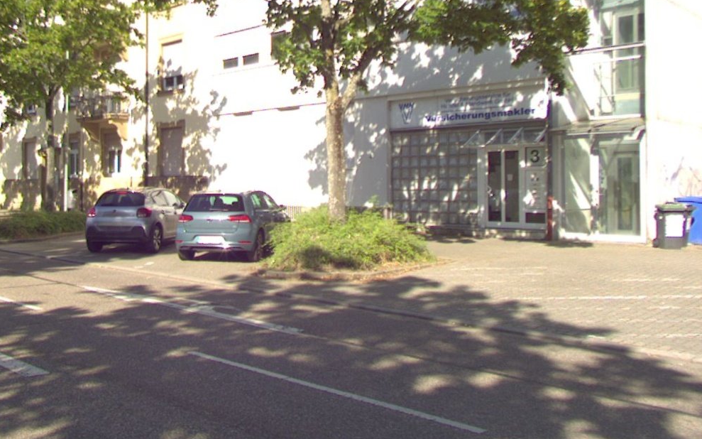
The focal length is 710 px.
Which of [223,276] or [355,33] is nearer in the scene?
[223,276]

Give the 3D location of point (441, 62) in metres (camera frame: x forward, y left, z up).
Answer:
(19.95, -2.41, 4.19)

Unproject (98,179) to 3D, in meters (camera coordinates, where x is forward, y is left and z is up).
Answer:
(30.54, 11.36, 1.71)

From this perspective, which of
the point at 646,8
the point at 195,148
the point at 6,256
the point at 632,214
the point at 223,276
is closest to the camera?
the point at 223,276

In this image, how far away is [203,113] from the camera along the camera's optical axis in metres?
26.2

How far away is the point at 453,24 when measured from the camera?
44.3ft

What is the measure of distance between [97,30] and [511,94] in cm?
1200

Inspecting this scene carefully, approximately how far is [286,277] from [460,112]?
960 cm

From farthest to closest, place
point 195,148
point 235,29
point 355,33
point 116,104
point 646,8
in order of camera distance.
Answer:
1. point 116,104
2. point 195,148
3. point 235,29
4. point 646,8
5. point 355,33

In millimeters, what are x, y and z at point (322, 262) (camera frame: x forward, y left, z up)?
(12488, 516, -718)

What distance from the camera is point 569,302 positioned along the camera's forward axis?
1040 cm

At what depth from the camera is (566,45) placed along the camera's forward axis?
15.3 m

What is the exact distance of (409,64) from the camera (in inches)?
807

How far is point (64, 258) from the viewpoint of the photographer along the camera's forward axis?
15312 millimetres

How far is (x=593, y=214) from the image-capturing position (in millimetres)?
17833

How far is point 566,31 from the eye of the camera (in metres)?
13.5

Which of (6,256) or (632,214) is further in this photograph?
(632,214)

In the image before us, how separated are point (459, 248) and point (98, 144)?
1962 cm

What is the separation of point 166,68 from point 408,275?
60.7 feet

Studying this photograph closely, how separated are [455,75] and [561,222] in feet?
15.3

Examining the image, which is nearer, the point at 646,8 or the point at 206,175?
the point at 646,8

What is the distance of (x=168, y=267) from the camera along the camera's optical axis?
13.8 m

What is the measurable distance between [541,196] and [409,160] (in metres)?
3.92
